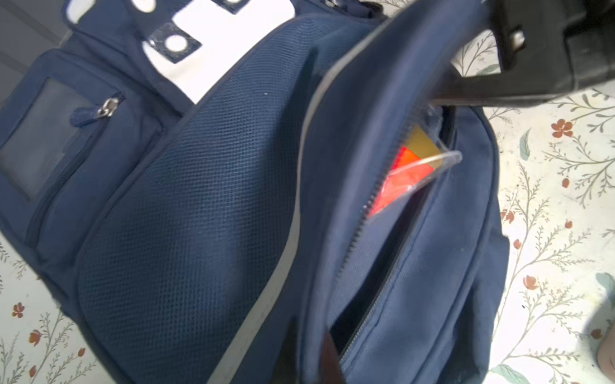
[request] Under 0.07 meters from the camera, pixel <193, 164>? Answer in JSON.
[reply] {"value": false}
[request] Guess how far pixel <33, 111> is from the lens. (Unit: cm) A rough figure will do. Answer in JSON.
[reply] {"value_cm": 18}
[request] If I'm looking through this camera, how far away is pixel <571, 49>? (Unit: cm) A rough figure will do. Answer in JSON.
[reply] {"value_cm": 9}
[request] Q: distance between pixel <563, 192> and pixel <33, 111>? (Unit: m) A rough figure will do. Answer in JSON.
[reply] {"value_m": 0.45}
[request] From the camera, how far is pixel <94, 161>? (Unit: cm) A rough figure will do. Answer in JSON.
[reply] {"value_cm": 16}
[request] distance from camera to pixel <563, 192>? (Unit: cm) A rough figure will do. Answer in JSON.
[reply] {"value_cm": 23}
